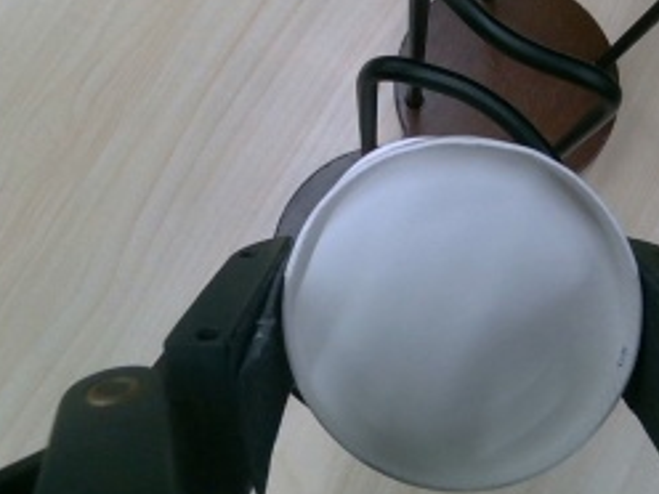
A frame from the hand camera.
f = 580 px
<question>Estimate the distance from the camera to the spot at (x=530, y=243). Report lengths in cm. Format: JSON</question>
<answer>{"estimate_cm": 8.2}</answer>
<question>Need depth of the spot at (x=235, y=75) from the camera. Report lengths in cm. Format: JSON</question>
<answer>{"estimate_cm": 28.4}</answer>
<question>So how far away from us is the spot at (x=575, y=41) in this picture (cm)? Format: JSON</question>
<answer>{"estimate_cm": 26.1}</answer>
<question>Estimate depth: the spot at (x=224, y=434). Report lengths in cm. Format: JSON</question>
<answer>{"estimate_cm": 7.3}</answer>
<question>Need depth of the spot at (x=607, y=54) from the camera. Report lengths in cm. Format: JSON</question>
<answer>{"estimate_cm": 24.8}</answer>
<question>Say which is more distant from the camera: the spot at (x=455, y=208) or the spot at (x=166, y=179). Format: JSON</question>
<answer>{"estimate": "spot at (x=166, y=179)"}</answer>
